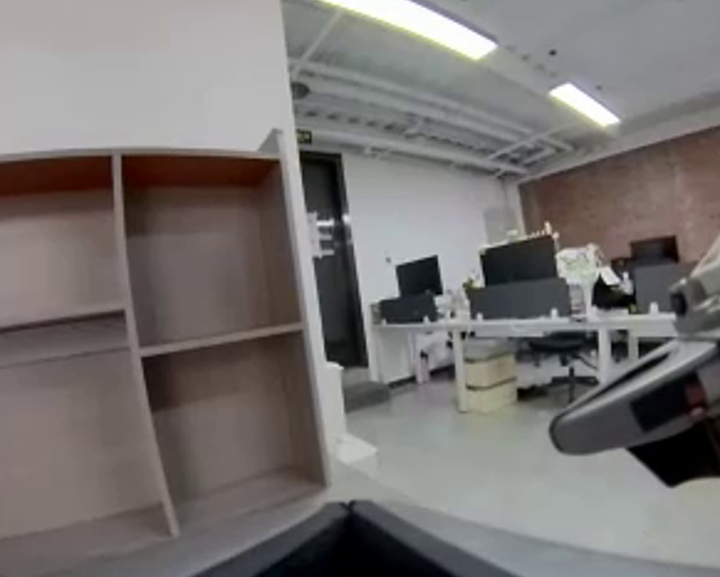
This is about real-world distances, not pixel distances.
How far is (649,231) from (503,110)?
2.284 metres

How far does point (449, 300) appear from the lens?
10.177 ft

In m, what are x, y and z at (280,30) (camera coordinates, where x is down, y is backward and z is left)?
(-0.597, -0.764, 0.173)

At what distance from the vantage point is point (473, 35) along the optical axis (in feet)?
6.095

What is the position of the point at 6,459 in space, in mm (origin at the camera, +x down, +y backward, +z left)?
(254, -397, 551)

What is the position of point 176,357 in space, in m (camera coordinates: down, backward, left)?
(0.114, -0.577, 0.310)

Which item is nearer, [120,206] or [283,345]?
[120,206]

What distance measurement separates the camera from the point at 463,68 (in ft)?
9.268

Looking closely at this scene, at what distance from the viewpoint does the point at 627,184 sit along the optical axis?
158.87 inches

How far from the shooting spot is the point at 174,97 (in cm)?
62.1

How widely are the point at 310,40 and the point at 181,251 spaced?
238.0 centimetres

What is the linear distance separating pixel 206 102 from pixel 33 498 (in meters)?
0.769

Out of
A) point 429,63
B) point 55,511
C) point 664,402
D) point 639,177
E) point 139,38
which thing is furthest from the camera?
point 639,177

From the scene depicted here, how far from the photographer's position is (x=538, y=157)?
15.483ft

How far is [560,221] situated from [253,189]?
5054 millimetres

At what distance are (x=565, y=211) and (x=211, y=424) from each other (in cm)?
524.5

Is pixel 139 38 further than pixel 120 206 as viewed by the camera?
Yes

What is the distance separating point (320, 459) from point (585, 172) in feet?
17.136

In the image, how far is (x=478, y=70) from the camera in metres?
2.872

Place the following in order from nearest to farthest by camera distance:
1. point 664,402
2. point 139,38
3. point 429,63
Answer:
point 664,402, point 139,38, point 429,63

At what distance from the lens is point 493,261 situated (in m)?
2.613

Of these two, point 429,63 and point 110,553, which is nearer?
point 110,553

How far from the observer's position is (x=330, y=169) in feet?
12.569
